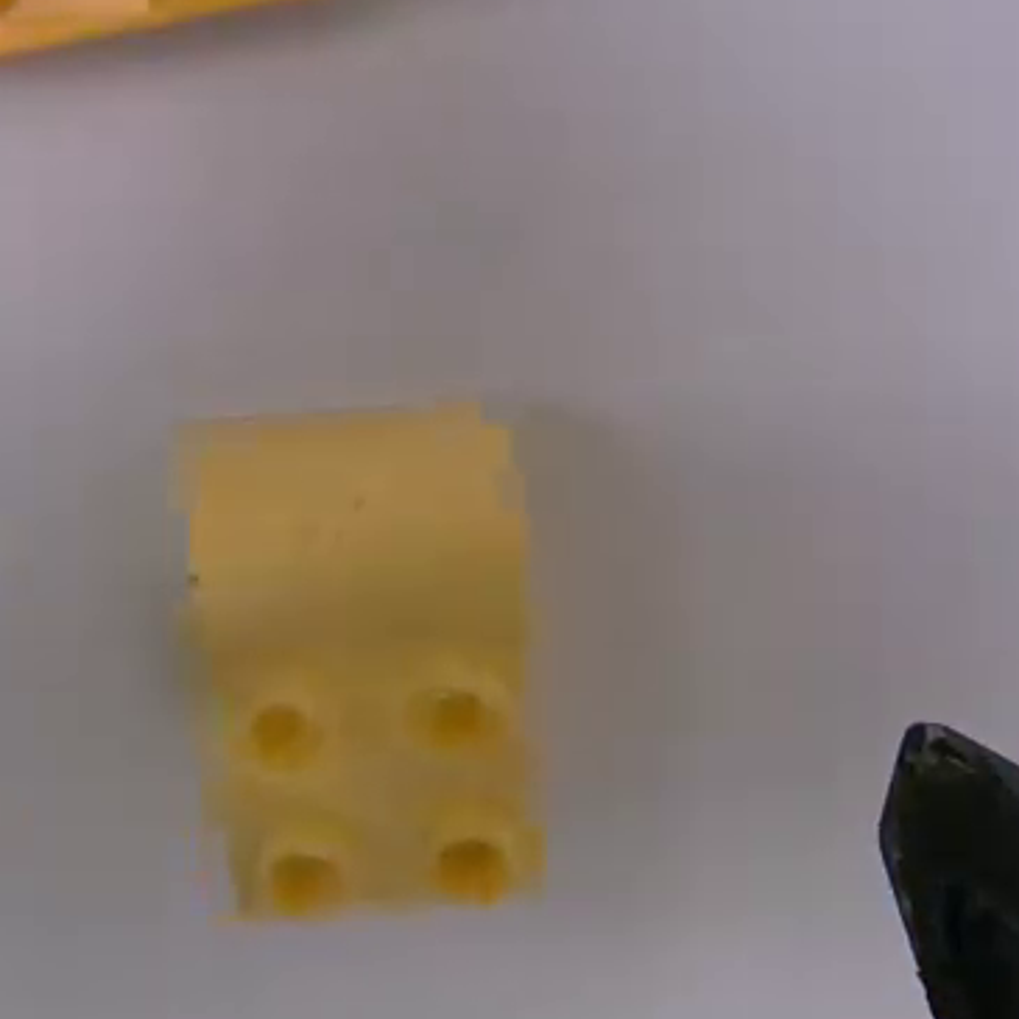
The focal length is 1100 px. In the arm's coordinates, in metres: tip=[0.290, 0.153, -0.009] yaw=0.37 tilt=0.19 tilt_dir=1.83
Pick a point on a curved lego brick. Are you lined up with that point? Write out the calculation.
Curved lego brick: at (361, 506)
Where the gripper would land: (355, 736)
Offset right in the picture ≈ 0.001 m
Offset up in the picture ≈ 0.023 m
Picture right, in the arm's axes = (cos(yaw), sin(yaw)) = (cos(0.37), sin(0.37)) = (0.932, 0.362)
Picture up, in the arm's axes = (-sin(yaw), cos(yaw)) = (-0.362, 0.932)
Move = offset right · picture right + offset up · picture up = 0.001 · (0.932, 0.362) + 0.023 · (-0.362, 0.932) = (-0.007, 0.022) m
Target = tip + move = (0.290, 0.153) + (-0.007, 0.022) = (0.283, 0.175) m
Length of the move = √((-0.007)² + 0.022²) = 0.023 m
Lined up (within 0.02 m)? 0.023 ≥ 0.02, so no
